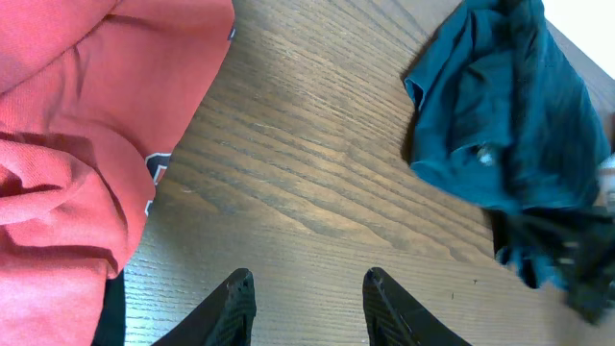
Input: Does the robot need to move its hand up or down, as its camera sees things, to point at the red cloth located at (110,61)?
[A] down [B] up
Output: B
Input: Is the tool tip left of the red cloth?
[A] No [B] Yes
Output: A
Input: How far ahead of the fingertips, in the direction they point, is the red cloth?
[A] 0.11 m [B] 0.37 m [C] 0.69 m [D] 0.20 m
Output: A
